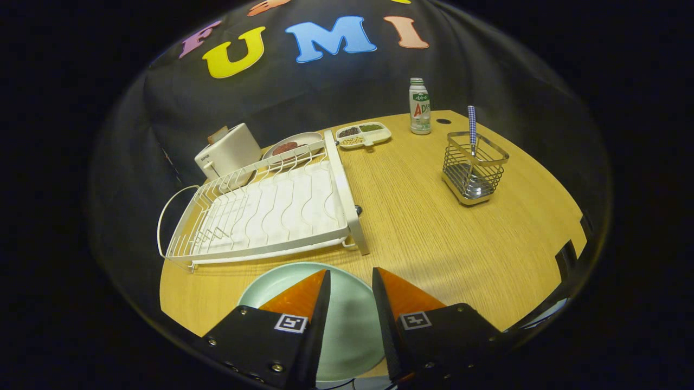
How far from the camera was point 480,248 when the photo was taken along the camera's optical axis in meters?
0.176

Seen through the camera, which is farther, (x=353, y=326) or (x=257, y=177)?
(x=257, y=177)

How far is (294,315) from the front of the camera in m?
0.073

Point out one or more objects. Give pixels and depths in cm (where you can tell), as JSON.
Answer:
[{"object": "spoon", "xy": [472, 127], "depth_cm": 21.0}, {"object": "square wire basket", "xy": [474, 168]}, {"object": "dish rack", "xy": [265, 211], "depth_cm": 33.2}, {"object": "white toaster", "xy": [228, 150], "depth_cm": 35.5}, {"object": "plate", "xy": [347, 325], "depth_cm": 14.3}, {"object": "divided snack tray", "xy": [363, 134], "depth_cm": 46.6}]

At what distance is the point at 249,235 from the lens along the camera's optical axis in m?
0.292

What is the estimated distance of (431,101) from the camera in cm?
67.1

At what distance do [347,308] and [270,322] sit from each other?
122 mm

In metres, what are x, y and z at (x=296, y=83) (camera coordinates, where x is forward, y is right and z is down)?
(0.539, -0.222, -0.550)

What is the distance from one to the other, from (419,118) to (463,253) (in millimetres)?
399

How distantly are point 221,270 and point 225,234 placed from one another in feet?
0.279

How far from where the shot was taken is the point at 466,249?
18.2 cm

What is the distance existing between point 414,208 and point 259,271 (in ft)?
0.892

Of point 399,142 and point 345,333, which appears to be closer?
point 345,333

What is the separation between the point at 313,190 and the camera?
34.6 centimetres

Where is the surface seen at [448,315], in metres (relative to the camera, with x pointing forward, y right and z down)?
(0.060, 0.048, 0.065)

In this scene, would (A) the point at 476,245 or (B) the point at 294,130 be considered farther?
(B) the point at 294,130

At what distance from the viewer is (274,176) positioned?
0.421 meters

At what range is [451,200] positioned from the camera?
9.84 inches
